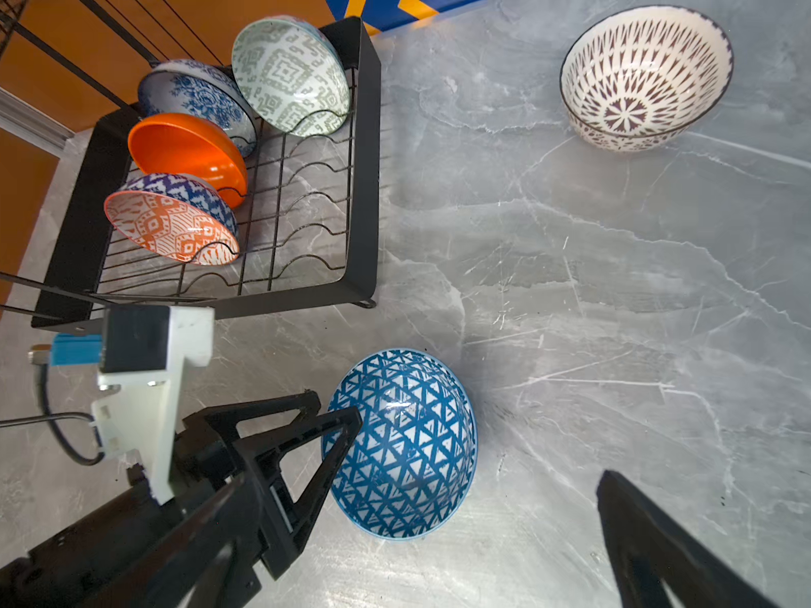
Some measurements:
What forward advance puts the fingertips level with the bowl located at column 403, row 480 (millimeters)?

The axial distance from the jaws to the bowl located at column 403, row 480 is 114 millimetres.

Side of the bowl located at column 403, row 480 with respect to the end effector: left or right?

The bowl located at column 403, row 480 is positioned to the gripper's left.

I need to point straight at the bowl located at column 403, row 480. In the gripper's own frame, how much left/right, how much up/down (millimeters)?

To center the bowl located at column 403, row 480 on the tool axis, the gripper moves 16 millimetres to the left and 151 millimetres down.

